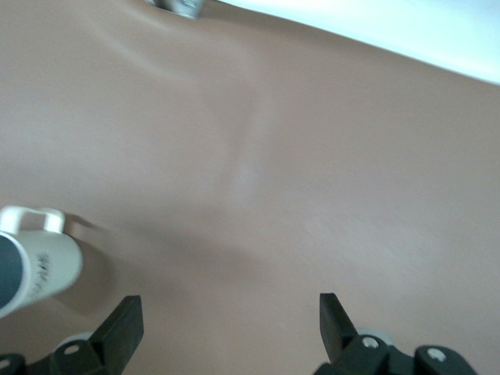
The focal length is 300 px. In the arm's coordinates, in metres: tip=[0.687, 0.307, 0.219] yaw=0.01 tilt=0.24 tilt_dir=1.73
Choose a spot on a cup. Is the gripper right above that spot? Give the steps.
Cup: pixel (39, 262)
Spot straight below the gripper: (248, 256)
Offset right in the picture ≈ -0.208 m
Offset up in the picture ≈ 0.005 m
Picture right, in the arm's axes = (cos(yaw), sin(yaw)) = (cos(0.01), sin(0.01)) = (1.000, 0.010)
Picture up, in the arm's axes = (-sin(yaw), cos(yaw)) = (-0.010, 1.000)
Move = offset right × picture right + offset up × picture up = -0.208 × (1.000, 0.010) + 0.005 × (-0.010, 1.000) = (-0.208, 0.003) m
Target = tip + move = (0.687, 0.307) + (-0.208, 0.003) = (0.479, 0.310) m
Distance to move = √((-0.208)² + 0.003²) = 0.208 m
Lined up (within 0.02 m)? 0.208 ≥ 0.02, so no
